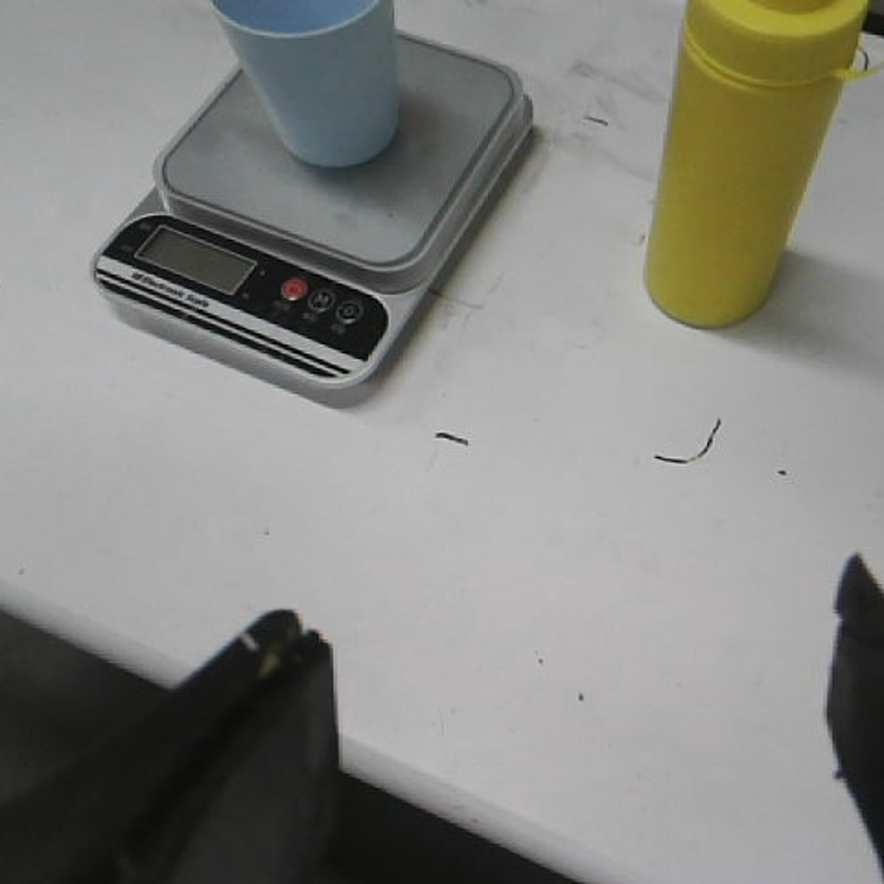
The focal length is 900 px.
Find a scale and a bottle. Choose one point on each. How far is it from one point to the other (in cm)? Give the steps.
Scale: at (271, 262), depth ≈ 42.4 cm
Bottle: at (761, 72), depth ≈ 30.7 cm
Difference in the image plane ≈ 20.6 cm
Depth difference = 42.4 - 30.7 = 11.7 cm
Distance = √(difference in the image plane² + depth difference²) = √(20.6² + 11.7²) = 23.7 cm
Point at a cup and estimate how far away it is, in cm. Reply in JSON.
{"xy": [315, 56], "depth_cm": 36.2}
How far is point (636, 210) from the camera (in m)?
0.475
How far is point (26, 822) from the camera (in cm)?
6.9
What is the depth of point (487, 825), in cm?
33.1
